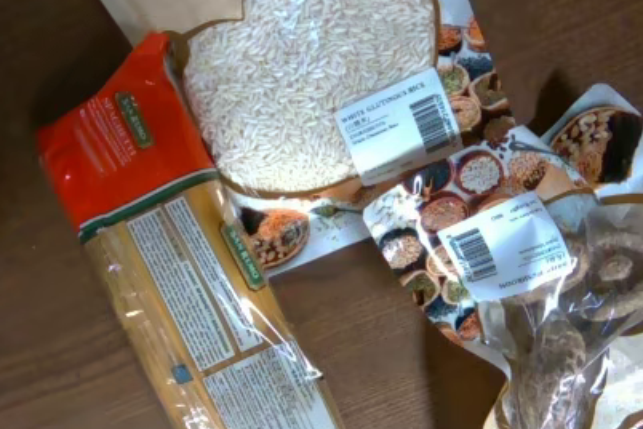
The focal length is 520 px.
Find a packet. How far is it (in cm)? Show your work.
Location: (237, 383)
Edges: (141, 360), (274, 299)
Size in pixels = √((274 - 141)² + (360 - 299)²) = 146 px
Physical size ≈ 7.0 cm
Distance from the camera = focal length · physical size / size in pixels = 520 · 7.0 / 146 = 24.9 cm
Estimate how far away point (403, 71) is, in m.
0.234
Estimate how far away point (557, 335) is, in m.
0.230
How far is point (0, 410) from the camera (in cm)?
29.0
